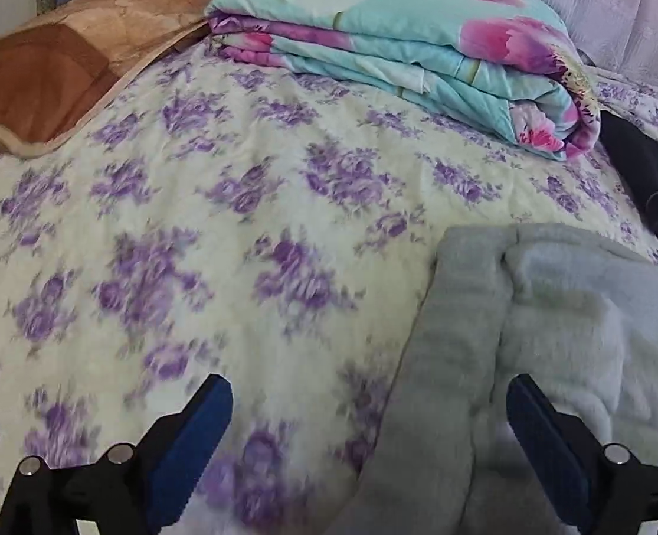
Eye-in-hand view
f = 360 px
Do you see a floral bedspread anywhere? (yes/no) yes
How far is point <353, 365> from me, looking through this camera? 17.0 cm
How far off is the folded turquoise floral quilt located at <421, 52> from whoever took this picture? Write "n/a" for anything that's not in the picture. 30.1 cm
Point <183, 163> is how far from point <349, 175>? 12.3 cm
